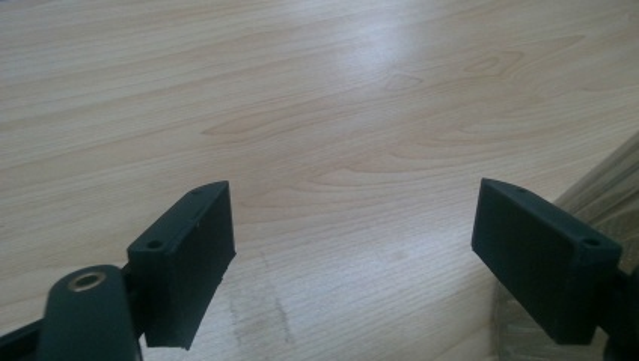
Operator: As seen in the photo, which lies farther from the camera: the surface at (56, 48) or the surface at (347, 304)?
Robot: The surface at (56, 48).
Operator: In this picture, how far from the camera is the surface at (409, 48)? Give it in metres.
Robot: Around 0.254 metres.
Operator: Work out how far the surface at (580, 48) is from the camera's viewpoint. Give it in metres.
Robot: Around 0.271 metres.
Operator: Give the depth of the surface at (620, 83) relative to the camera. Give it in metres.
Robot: Around 0.250 metres.
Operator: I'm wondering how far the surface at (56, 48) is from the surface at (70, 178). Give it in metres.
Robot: Around 0.115 metres.
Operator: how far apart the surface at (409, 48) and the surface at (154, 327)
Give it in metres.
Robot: Around 0.252 metres.
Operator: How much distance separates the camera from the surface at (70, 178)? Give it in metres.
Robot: Around 0.175 metres.
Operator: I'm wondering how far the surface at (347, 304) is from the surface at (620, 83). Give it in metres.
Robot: Around 0.274 metres.
